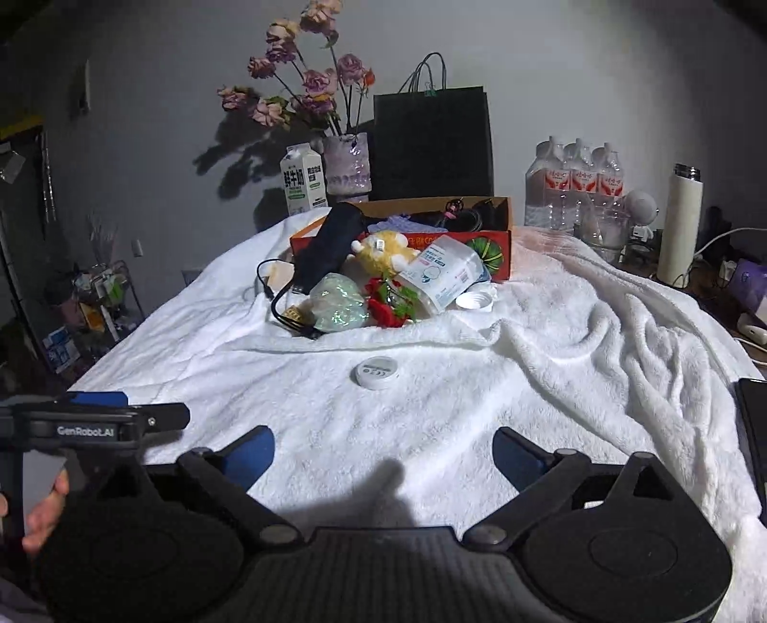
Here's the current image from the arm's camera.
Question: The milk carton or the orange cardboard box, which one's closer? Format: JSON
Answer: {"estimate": "orange cardboard box"}

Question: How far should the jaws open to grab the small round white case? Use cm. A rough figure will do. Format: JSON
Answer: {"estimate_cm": 4}

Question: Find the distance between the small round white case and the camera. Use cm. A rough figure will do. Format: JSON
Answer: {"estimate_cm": 31}

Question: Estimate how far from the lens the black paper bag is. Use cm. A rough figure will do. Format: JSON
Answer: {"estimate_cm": 65}

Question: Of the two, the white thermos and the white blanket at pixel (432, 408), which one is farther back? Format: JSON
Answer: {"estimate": "white thermos"}

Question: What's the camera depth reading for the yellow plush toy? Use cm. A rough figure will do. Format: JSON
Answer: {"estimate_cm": 38}

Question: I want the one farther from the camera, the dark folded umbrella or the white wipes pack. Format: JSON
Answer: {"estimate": "dark folded umbrella"}

